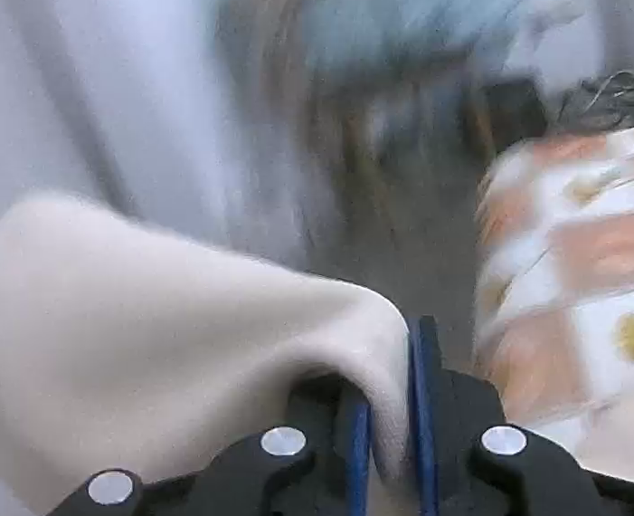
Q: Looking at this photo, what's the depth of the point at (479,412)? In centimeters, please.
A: Looks like 9.0 cm.
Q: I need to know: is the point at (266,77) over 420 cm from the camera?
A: no
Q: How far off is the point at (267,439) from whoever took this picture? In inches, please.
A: The point at (267,439) sits about 3.3 in away.
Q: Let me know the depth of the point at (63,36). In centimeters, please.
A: Close to 138.1 cm.
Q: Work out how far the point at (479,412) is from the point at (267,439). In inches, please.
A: Estimated: 1.4 in.
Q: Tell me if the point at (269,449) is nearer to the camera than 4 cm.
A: no
